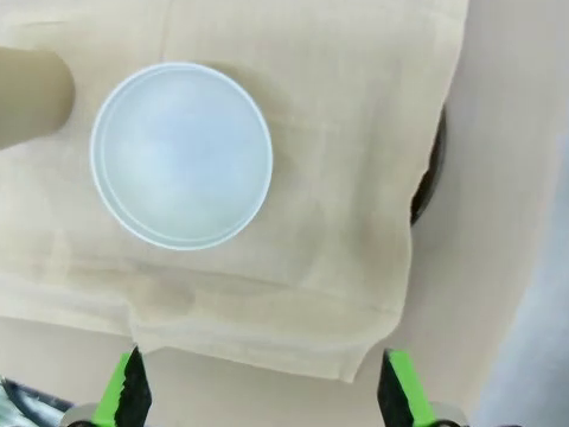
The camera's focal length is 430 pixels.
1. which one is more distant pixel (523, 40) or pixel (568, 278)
pixel (568, 278)
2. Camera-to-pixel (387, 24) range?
25.7 centimeters
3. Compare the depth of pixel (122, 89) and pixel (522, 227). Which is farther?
pixel (522, 227)
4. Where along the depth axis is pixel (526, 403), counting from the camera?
138.2 centimeters
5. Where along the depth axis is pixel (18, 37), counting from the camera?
27.8 centimeters
